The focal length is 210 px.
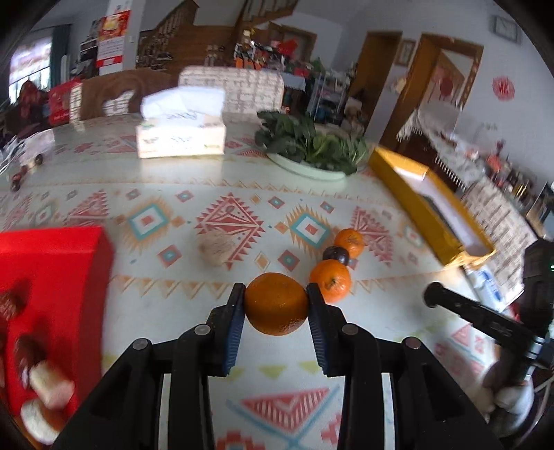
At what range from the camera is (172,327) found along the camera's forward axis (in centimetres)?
13.4

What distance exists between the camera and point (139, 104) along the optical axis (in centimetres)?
54.9

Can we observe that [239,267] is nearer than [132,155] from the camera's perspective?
Yes

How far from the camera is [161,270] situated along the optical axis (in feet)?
0.539

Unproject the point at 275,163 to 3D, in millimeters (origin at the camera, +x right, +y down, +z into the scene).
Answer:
(-1, -115, 337)

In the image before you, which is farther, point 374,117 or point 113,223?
point 374,117

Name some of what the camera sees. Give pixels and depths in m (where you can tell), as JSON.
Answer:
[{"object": "red box", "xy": [52, 277]}, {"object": "pale brown round fruit", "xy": [215, 248], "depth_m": 0.173}, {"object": "tissue box", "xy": [180, 137], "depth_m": 0.266}]

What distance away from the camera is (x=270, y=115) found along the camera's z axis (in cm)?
35.8

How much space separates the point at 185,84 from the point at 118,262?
72.9 centimetres

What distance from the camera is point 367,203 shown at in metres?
0.318

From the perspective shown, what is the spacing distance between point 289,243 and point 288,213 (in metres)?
0.046

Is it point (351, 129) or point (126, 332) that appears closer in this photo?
point (126, 332)

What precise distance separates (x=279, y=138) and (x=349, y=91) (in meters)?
3.841

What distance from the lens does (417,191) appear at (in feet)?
1.386

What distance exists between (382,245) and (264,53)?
298.0cm

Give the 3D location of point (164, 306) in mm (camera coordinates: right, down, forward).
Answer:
(-87, 57, 143)

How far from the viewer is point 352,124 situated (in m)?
2.908

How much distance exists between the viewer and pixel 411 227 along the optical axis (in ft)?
1.001
